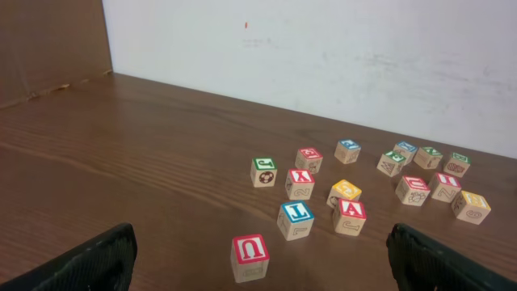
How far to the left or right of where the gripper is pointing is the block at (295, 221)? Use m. 0.039 metres to the right
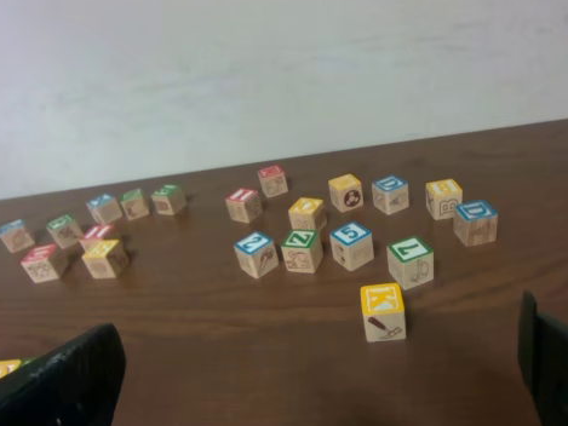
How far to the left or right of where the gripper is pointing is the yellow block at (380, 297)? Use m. 0.050 metres to the right
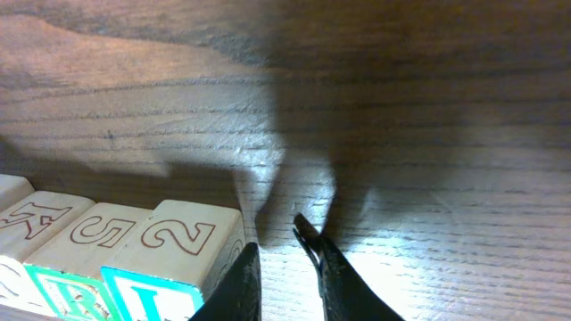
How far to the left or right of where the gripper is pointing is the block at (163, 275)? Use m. 0.030 metres to the left
